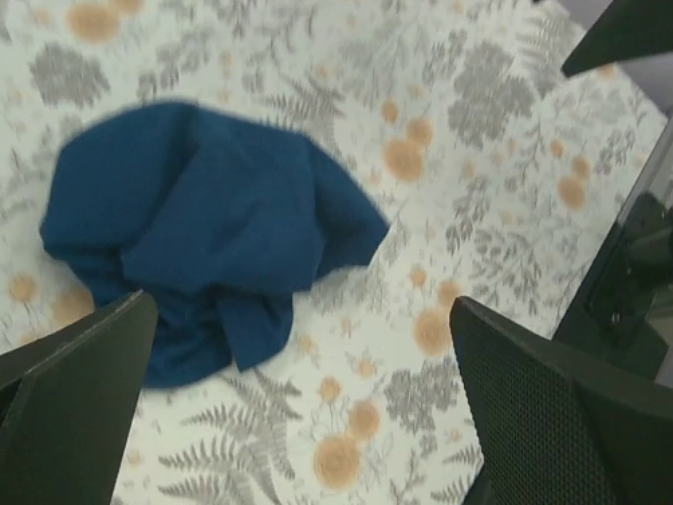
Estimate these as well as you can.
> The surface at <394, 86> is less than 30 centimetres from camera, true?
No.
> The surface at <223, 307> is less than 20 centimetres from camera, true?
No.
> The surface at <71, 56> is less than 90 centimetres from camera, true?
Yes.
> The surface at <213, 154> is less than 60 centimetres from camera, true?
Yes.
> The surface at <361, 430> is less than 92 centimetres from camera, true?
Yes.
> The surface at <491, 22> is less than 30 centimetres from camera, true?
No.
